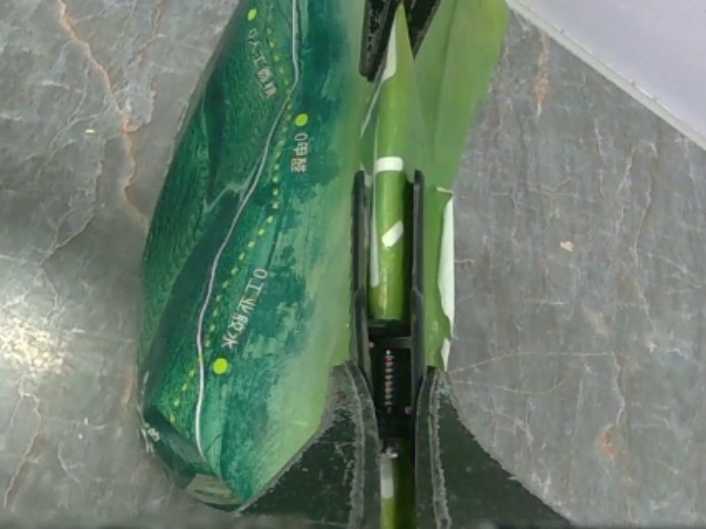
Estimate the camera's range to the surface at (379, 250).
A: 16.3 centimetres
B: 8.0 centimetres
A

Can you tell how much farther the camera is from the surface at (157, 9) than from the surface at (430, 324)?
A: 16.0 centimetres
B: 23.2 centimetres
B

the depth at the surface at (233, 356)?
A: 20.9 centimetres
B: 6.3 centimetres
C: 11.5 centimetres
A

how far between the surface at (379, 250) and the surface at (157, 9)
A: 28.6 centimetres
B: 60.1 centimetres
A

How far from the camera would you say the surface at (477, 194) is?
A: 43.4 centimetres
B: 84.4 centimetres
A

